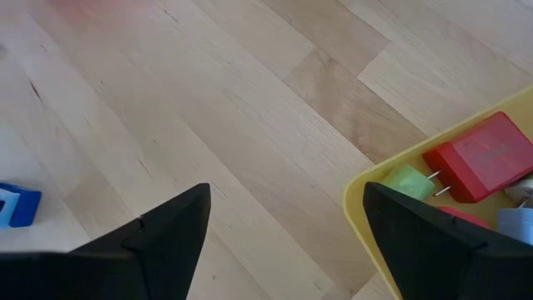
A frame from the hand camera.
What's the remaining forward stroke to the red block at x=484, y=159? 7.8cm
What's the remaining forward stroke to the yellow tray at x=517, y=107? 12.1cm
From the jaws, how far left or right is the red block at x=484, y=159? right by 14.2cm
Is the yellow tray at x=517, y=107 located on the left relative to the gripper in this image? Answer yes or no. no
